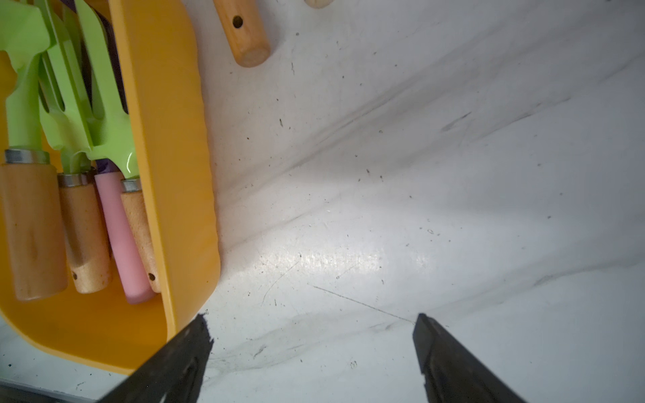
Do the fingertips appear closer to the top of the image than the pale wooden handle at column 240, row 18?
no
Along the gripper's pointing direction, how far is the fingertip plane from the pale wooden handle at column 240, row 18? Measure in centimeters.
8.9 centimeters
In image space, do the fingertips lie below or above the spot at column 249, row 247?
below
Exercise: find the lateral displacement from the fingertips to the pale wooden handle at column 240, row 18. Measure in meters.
0.042 meters to the left
